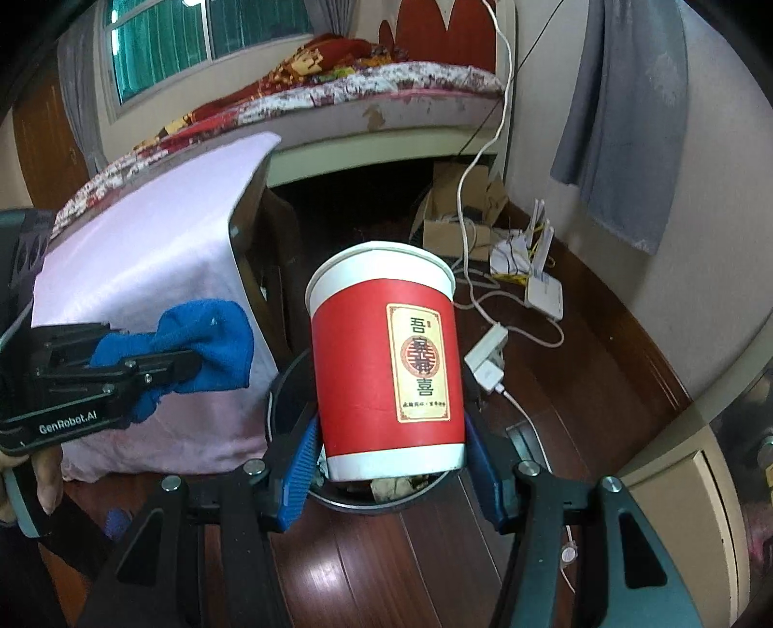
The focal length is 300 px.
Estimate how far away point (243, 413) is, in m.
0.363
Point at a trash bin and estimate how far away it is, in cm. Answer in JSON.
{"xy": [285, 401], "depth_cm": 34.7}
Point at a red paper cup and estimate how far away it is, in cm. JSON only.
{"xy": [387, 358], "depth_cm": 9.4}
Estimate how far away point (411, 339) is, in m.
0.097
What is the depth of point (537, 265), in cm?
73.7
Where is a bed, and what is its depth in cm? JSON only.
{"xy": [367, 92], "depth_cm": 60.0}
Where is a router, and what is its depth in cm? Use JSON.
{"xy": [546, 290], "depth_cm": 70.3}
